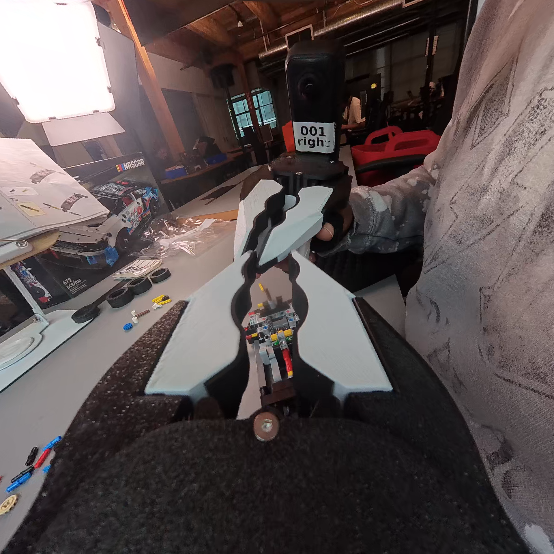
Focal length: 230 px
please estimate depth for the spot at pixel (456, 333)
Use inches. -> Its depth is about 5.6 in.
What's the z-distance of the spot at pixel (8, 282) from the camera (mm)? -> About 1523 mm.
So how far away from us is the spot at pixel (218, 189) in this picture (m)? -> The spot at pixel (218, 189) sits about 1.247 m away.
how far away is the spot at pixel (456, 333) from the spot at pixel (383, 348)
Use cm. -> They're about 10.1 cm apart.
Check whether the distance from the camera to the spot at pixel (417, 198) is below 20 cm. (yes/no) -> No.
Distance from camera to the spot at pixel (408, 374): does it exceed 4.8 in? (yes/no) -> No.
